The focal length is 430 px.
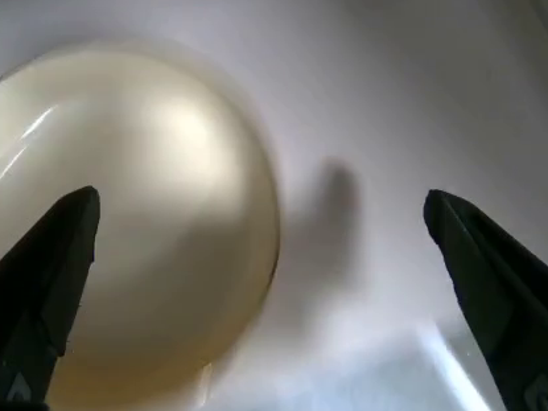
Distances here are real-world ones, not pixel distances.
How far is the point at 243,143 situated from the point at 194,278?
0.214 ft

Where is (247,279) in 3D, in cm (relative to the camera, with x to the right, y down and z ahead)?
(-1.2, 3.3, 19.4)

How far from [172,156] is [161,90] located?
33 mm

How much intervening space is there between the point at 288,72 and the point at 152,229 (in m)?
0.10

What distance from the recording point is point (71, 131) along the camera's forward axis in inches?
7.83

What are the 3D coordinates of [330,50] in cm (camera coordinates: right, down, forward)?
(2.5, -7.1, 20.1)

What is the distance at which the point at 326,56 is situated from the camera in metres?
0.20

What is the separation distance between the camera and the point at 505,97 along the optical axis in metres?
0.20

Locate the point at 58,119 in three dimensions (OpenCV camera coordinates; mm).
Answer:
(-104, -41, 199)

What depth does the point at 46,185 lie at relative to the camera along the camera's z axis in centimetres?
19.5

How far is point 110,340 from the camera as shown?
18.6 cm

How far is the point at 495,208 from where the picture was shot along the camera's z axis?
19.4 cm

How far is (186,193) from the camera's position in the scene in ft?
0.64

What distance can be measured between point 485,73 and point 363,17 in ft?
0.19

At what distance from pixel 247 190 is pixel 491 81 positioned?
116 millimetres

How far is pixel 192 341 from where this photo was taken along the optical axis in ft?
0.62

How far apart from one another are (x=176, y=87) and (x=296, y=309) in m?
0.12

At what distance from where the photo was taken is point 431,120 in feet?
0.64
